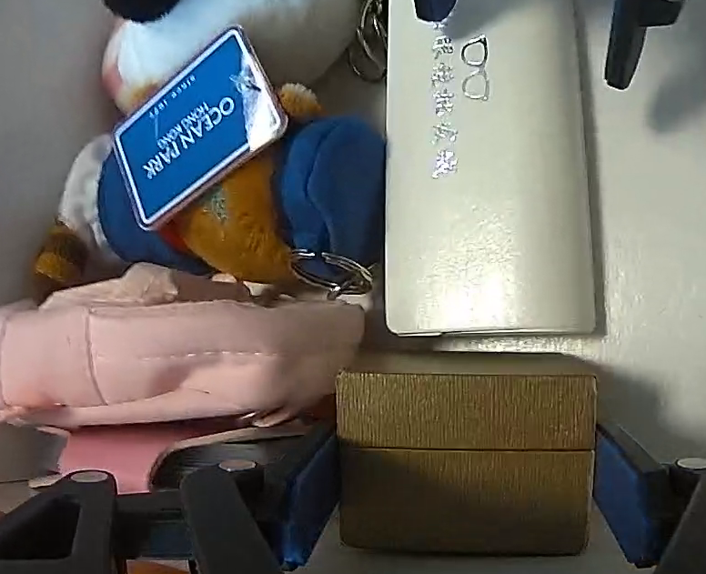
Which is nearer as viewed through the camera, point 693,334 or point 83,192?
point 693,334

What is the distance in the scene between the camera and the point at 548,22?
0.551 feet

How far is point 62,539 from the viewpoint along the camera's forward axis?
0.087 meters

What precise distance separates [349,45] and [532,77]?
0.212 feet

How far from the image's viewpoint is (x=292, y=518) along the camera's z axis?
106 millimetres

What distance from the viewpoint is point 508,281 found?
0.163 m

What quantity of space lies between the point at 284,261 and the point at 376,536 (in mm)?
77

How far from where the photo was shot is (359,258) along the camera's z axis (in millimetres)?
185

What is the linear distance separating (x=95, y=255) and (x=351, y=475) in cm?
13.5

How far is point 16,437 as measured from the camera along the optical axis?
202mm

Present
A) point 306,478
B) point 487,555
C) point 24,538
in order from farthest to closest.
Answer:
point 487,555 > point 306,478 > point 24,538

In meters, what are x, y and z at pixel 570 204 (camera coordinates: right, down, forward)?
(0.055, -0.021, 0.167)

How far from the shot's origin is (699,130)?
0.551ft

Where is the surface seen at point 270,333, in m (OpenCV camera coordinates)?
(-0.020, 0.011, 0.163)

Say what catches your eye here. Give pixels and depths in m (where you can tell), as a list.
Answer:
- blue tag [197, 152]
- white glasses case [489, 159]
- gold box [468, 455]: 0.131 m
- pink pouch [161, 364]

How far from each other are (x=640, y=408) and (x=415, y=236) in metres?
0.076

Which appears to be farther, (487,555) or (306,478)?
(487,555)

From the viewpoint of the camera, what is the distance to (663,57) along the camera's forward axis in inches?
6.86
